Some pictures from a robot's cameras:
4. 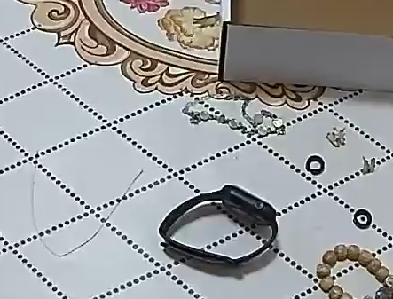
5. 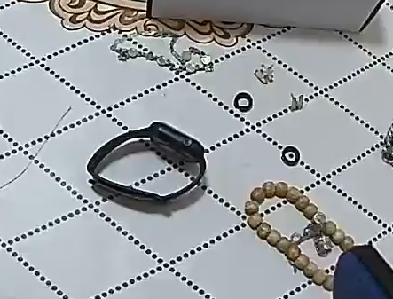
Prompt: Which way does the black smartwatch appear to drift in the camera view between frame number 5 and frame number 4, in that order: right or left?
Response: Right

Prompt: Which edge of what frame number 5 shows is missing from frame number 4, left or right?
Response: Right

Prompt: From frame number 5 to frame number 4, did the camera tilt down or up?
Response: Up

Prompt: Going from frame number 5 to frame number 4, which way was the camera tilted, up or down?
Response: Up

